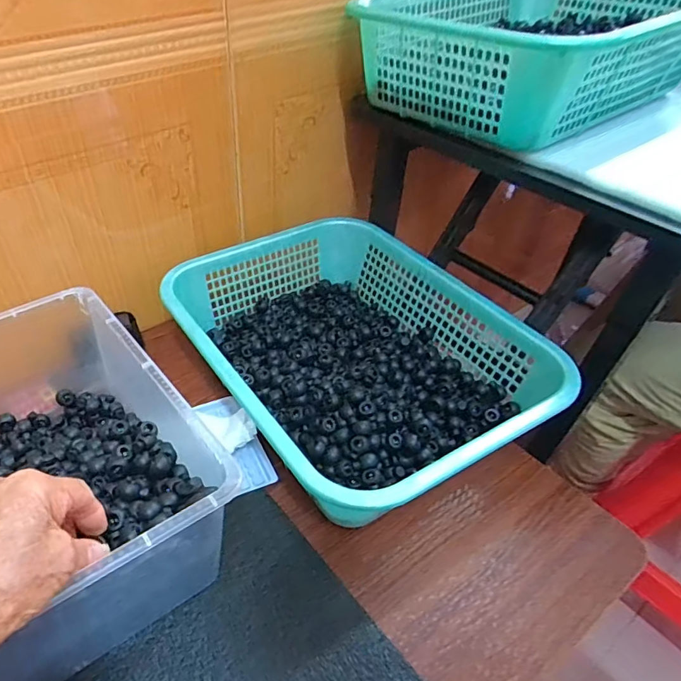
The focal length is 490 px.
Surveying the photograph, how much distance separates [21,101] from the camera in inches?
16.93

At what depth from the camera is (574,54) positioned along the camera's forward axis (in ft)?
1.59

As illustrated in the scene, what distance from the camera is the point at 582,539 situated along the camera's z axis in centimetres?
46.1

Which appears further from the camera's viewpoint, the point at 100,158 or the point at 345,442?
the point at 100,158

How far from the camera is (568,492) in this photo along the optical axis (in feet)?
1.60

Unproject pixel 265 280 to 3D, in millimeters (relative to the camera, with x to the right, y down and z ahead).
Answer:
(-103, -73, 650)

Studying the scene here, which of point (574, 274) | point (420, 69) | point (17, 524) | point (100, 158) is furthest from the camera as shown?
point (574, 274)

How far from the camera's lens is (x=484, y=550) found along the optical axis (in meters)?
0.45

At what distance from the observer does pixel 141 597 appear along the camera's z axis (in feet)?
1.01

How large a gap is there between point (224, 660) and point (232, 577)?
66 millimetres

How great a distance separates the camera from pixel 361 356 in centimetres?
57.3

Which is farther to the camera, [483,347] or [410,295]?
[410,295]

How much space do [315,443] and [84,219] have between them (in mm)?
346

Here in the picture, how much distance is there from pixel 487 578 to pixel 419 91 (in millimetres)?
498

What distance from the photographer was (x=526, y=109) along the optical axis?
52.7 centimetres

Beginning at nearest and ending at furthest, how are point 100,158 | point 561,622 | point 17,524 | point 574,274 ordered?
point 17,524, point 561,622, point 100,158, point 574,274

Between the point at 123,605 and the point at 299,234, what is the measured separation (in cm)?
49.1

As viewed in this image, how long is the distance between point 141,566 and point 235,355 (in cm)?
31.5

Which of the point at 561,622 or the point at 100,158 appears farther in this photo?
the point at 100,158

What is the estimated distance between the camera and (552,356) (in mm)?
507

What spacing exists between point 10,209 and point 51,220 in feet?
0.13

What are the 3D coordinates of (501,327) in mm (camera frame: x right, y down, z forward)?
(164, -8, 549)

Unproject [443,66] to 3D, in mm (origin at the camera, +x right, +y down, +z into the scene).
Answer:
(95, -262, 546)
